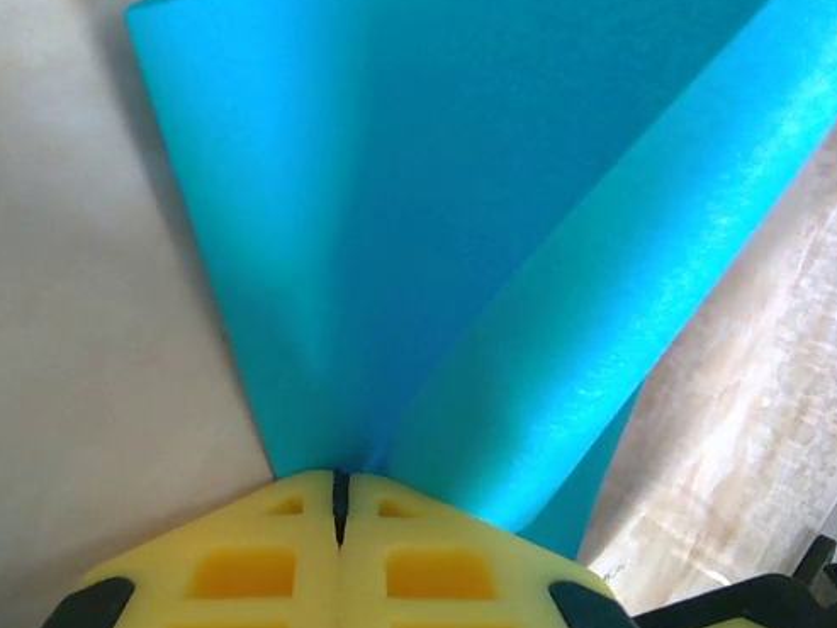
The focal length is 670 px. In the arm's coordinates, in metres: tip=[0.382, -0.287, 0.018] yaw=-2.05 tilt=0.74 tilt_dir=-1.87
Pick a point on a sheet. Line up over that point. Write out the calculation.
Sheet: at (483, 177)
Spot straight below the gripper: (327, 499)
Offset right in the picture ~ 0.006 m
Offset up in the picture ~ 0.048 m
Picture right, in the arm's axes = (cos(yaw), sin(yaw)) = (cos(-2.05), sin(-2.05)) = (-0.461, -0.887)
Picture up, in the arm's axes = (-sin(yaw), cos(yaw)) = (0.887, -0.461)
Move = offset right * picture right + offset up * picture up = 0.006 * (-0.461, -0.887) + 0.048 * (0.887, -0.461) = (0.040, -0.027) m
Goal = tip + move = (0.382, -0.287) + (0.040, -0.027) = (0.422, -0.314) m
Length of the move = sqrt(0.040**2 + (-0.027)**2) = 0.048 m
Lined up before the move (within 0.02 m)? 0.048 >= 0.02, so no
